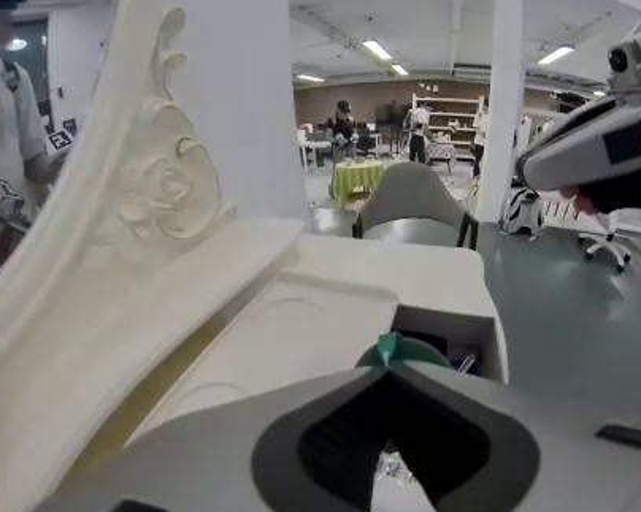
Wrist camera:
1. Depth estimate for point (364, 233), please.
The depth is 98.5 cm.
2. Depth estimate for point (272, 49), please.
The depth is 42.6 cm.
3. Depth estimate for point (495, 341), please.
The depth is 17.3 cm.
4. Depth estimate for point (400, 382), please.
The depth is 9.3 cm.
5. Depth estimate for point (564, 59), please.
The depth is 168.2 cm.
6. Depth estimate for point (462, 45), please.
The depth is 263.4 cm.
